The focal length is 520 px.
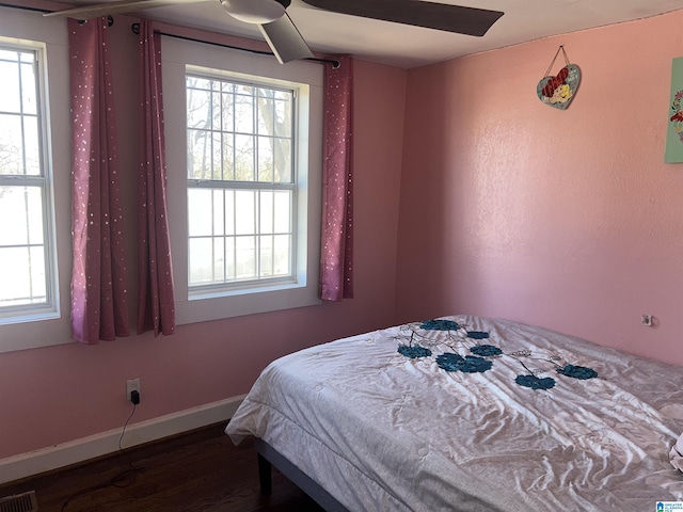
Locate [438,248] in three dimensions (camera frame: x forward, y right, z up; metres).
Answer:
(3.51, 0.66, 0.05)

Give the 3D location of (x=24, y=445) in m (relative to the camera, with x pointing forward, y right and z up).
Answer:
(2.50, -1.53, -0.92)

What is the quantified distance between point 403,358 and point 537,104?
1.63 meters

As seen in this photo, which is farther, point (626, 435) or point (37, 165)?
point (37, 165)

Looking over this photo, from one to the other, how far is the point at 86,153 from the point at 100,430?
4.70 feet

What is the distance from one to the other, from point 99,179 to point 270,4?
4.58ft

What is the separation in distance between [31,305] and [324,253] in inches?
65.3

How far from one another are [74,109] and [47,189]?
41 cm

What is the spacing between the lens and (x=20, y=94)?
7.97ft

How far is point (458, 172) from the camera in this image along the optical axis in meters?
3.34

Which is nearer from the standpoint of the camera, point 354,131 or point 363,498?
point 363,498

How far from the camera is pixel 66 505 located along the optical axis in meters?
2.29

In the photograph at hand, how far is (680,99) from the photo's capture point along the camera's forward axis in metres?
2.33

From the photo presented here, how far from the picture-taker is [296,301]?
334 cm

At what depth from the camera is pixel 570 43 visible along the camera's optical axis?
270 centimetres

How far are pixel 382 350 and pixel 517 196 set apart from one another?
4.22 feet

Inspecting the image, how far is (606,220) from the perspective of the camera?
263cm

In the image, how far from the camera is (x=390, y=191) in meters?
3.70

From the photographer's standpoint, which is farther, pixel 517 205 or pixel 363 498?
pixel 517 205

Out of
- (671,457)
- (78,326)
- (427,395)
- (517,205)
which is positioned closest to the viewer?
(671,457)

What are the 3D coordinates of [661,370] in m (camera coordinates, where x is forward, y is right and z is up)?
(2.28, 1.41, -0.50)

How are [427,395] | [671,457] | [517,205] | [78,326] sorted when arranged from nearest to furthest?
[671,457] < [427,395] < [78,326] < [517,205]

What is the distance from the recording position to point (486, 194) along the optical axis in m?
3.19
